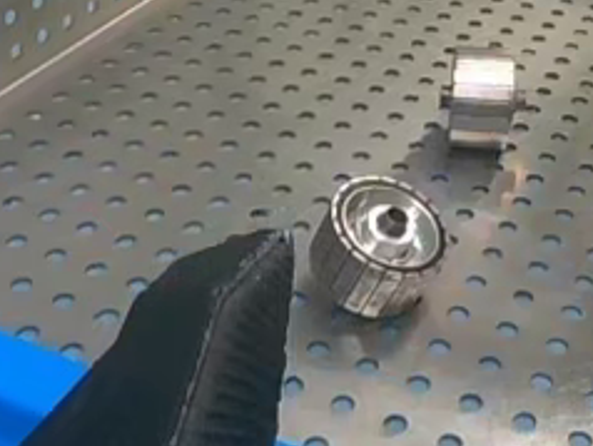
Width across the metal roller near column 379, row 235, please. Use cm. No need to be exact. Digits only.
3
